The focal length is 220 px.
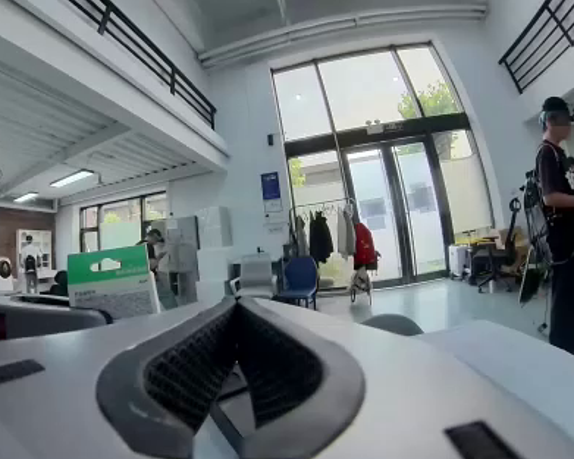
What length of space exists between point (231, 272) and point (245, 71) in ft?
12.728

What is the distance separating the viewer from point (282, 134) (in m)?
3.711

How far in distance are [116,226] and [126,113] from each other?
3.568 meters

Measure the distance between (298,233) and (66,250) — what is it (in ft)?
18.270

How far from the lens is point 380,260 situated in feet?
12.220

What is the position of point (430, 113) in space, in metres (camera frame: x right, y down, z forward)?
(2.762, -1.989, 3.553)

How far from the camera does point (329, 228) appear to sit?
360.6cm

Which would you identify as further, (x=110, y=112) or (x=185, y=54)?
(x=185, y=54)

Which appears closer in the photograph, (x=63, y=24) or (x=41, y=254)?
(x=63, y=24)

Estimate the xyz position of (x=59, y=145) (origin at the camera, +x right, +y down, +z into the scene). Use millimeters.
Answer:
(-3128, -1066, 1915)

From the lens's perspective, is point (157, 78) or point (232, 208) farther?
point (232, 208)

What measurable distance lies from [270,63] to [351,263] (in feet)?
13.420

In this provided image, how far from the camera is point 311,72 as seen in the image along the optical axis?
3.838m

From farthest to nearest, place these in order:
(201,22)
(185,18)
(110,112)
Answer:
(201,22) > (185,18) > (110,112)

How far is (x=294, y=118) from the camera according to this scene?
385.1 cm

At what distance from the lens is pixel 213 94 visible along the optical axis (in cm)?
373.9

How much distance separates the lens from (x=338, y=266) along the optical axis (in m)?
3.813

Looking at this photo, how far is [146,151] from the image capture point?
283.1 cm

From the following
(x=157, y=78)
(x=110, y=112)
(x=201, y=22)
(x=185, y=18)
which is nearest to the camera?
(x=110, y=112)

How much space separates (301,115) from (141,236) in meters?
4.068

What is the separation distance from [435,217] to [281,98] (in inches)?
138.84

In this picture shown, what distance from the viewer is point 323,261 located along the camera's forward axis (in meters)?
3.376

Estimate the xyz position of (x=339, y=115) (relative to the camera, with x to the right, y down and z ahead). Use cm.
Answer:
(104.2, -204.9, 376.8)
